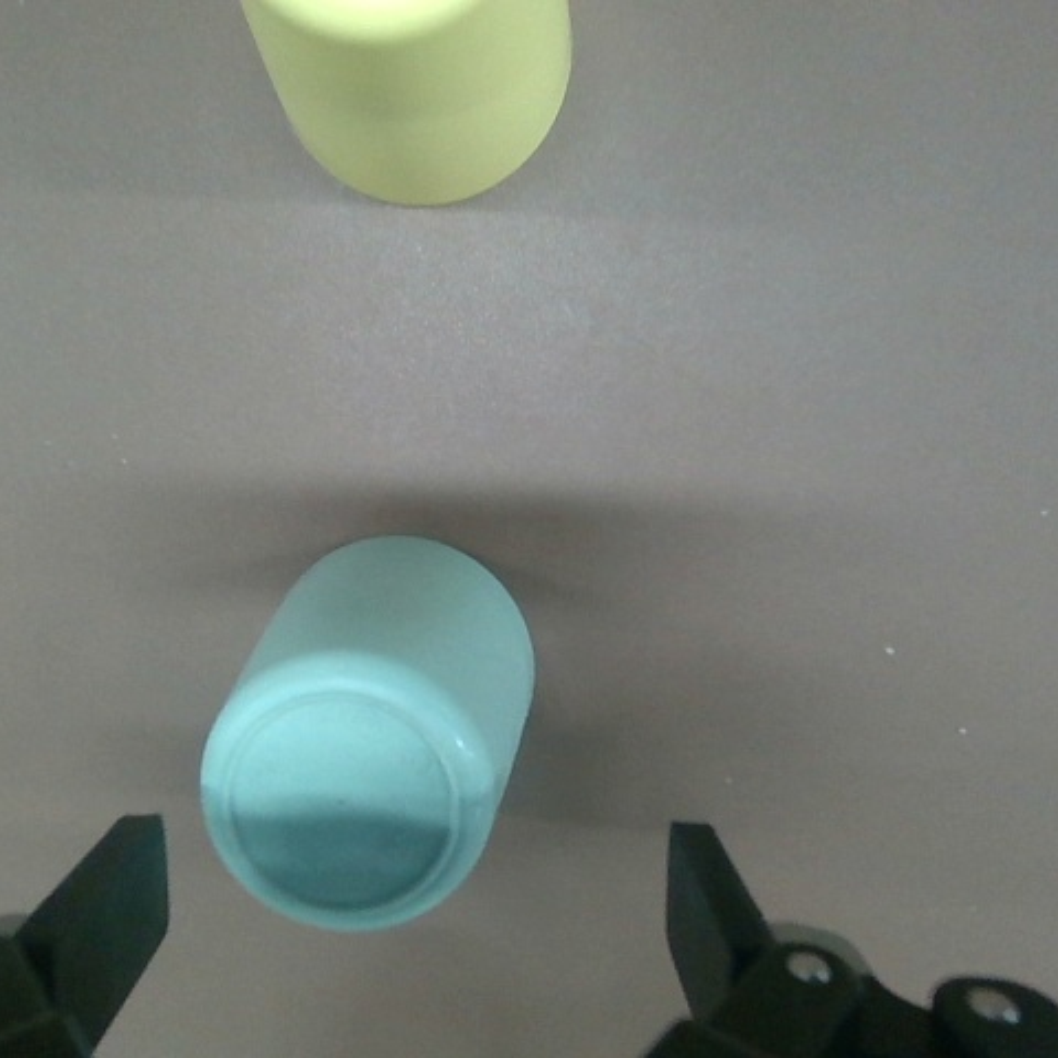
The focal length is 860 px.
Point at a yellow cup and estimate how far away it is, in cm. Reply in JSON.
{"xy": [419, 100], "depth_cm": 16.6}
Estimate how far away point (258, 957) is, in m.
0.26
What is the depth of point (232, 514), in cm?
23.5
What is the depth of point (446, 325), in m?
0.23
